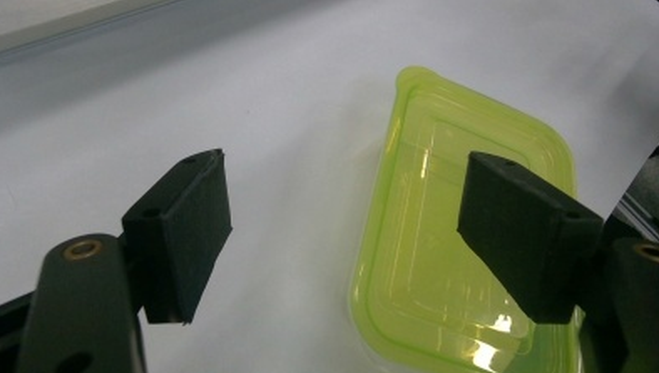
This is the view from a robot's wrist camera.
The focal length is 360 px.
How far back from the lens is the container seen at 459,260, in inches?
Approximately 8.1 in.
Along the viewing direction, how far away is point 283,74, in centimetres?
Depth: 23.9 cm.
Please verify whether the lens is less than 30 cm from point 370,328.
yes
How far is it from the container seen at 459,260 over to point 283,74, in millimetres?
159 mm
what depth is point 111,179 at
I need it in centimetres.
Point 111,179 sits about 18.1 cm away.
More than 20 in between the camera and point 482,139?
no
